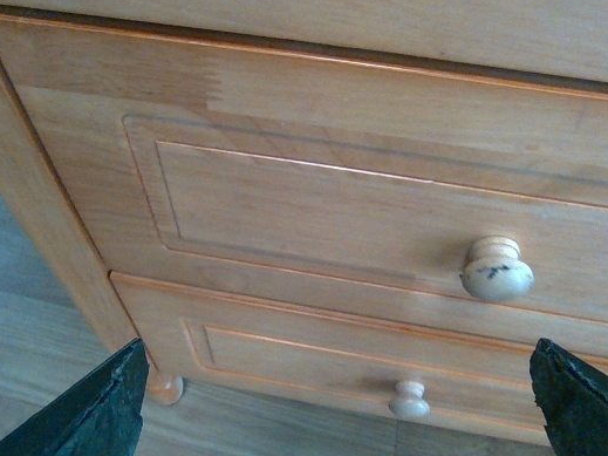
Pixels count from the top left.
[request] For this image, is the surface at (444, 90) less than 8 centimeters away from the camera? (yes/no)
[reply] no
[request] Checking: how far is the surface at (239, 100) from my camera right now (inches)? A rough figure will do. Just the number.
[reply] 6
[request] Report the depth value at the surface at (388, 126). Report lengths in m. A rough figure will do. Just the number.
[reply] 0.15
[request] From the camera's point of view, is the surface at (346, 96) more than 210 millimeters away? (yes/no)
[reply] no
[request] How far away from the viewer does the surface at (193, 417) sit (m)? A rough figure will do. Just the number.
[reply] 0.45
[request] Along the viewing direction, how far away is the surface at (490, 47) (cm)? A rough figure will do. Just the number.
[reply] 12
